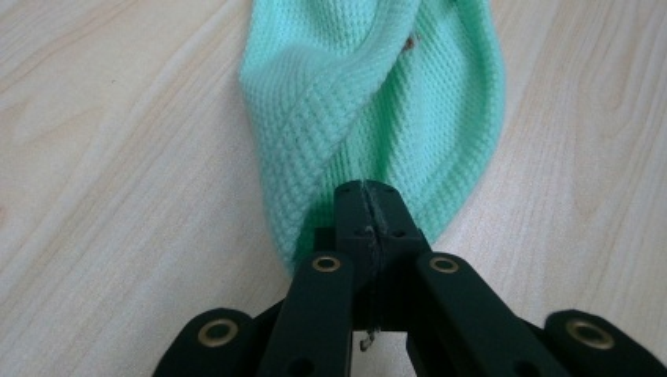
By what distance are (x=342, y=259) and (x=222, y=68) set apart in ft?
0.31

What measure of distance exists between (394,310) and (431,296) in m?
0.02

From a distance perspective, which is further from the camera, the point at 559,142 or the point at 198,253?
the point at 559,142

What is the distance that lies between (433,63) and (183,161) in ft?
0.30

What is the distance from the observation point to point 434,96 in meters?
0.12

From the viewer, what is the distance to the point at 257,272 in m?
0.11

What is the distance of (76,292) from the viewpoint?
3.99 inches

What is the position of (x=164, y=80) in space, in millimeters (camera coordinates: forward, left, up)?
(125, 62, 40)

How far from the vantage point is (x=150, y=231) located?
10.9 cm

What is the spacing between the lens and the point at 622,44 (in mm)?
153

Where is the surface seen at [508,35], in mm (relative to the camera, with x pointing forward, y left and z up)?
(148, -76, 67)

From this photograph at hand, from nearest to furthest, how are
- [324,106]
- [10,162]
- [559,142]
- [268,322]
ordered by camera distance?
1. [268,322]
2. [324,106]
3. [10,162]
4. [559,142]

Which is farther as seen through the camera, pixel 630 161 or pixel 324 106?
pixel 630 161

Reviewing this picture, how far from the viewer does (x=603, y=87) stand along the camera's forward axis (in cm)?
14.5

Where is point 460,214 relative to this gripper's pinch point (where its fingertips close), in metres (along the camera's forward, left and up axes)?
(0.002, -0.033, -0.001)

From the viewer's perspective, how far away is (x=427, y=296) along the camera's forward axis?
0.06 m

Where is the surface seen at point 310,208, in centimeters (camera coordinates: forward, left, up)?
(9.2, 0.6, -0.5)

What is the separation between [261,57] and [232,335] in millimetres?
93

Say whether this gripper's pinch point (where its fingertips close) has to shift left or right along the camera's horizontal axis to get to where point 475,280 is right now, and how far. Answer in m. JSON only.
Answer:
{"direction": "right", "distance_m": 0.017}

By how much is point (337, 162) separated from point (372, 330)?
4.6 centimetres

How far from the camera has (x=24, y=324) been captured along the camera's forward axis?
98mm

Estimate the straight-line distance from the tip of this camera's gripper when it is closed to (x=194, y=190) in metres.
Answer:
0.06

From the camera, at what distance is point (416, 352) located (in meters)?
0.07

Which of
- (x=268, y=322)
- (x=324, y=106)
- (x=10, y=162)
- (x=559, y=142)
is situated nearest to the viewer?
(x=268, y=322)

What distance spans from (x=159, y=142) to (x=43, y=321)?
2.47 inches

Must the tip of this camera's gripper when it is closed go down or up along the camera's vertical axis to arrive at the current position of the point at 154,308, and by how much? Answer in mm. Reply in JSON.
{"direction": "down", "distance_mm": 29}
